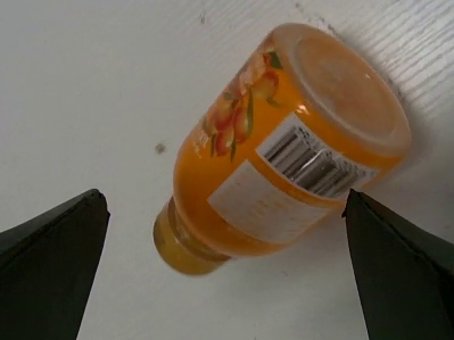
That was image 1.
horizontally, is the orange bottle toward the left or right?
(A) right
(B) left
A
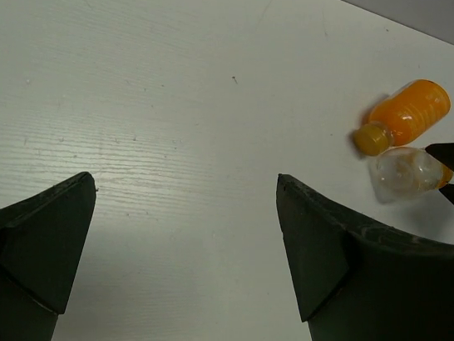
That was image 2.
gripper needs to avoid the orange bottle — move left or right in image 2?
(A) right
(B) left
B
